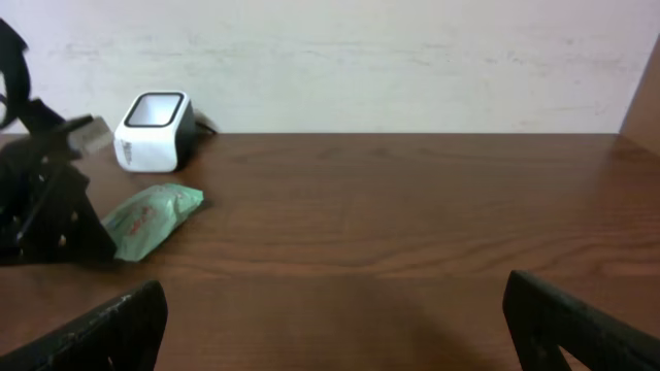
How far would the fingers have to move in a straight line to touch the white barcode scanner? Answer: 17.7 inches
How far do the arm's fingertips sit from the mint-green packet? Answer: 12.1 inches
